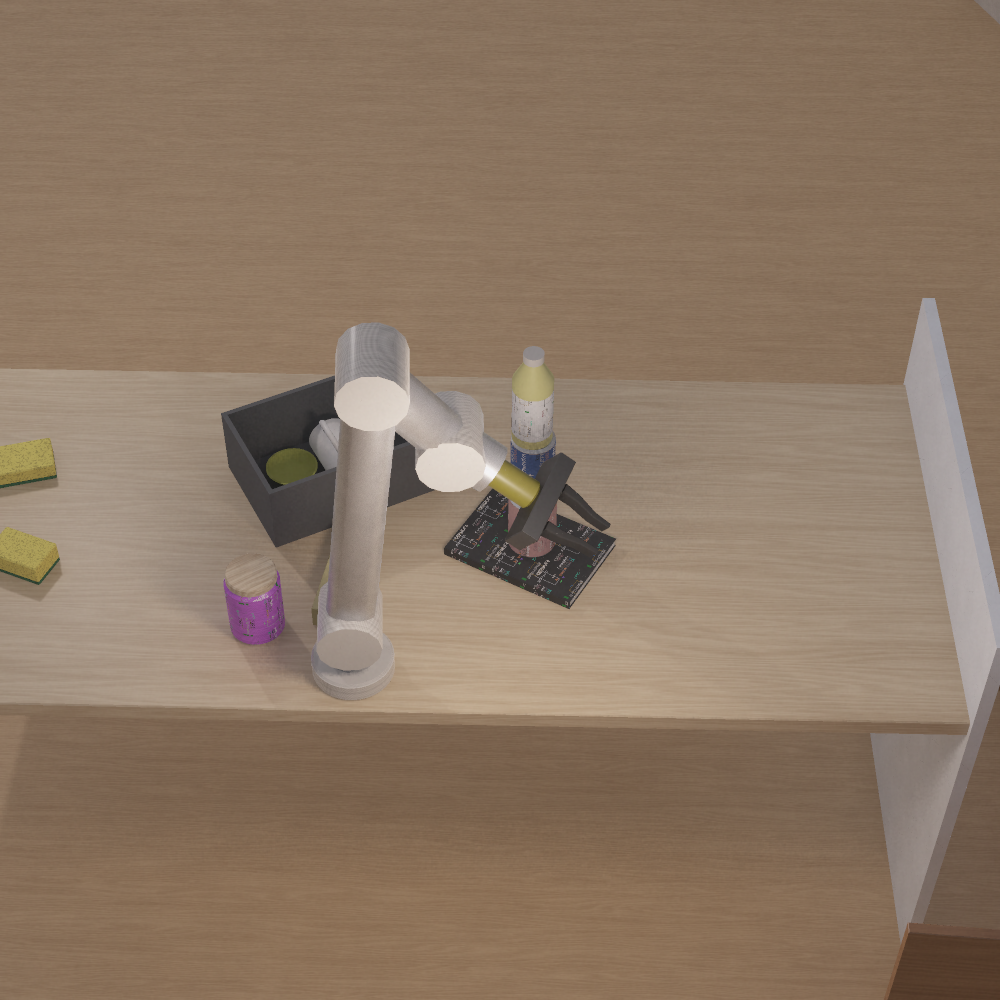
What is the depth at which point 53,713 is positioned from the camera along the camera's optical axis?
8.756 ft

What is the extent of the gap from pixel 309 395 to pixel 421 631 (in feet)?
1.51

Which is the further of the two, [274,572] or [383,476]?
[274,572]

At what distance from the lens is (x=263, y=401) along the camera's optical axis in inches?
115.06

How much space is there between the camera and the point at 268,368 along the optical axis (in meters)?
4.07

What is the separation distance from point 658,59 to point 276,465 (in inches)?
94.10

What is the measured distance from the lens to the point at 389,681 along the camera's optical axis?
8.784 feet

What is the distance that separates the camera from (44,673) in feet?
8.84

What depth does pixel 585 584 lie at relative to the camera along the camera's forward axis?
2815 mm

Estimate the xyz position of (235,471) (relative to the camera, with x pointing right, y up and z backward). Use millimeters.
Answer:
(-425, 46, -2953)

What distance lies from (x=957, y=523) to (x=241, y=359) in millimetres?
1881

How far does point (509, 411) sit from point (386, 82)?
6.673ft

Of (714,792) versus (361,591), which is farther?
(714,792)

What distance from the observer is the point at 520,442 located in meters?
2.66

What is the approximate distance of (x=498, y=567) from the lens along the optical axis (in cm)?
281.9

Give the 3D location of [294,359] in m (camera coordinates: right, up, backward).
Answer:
(-0.458, 0.313, -4.093)

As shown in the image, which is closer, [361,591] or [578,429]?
[361,591]
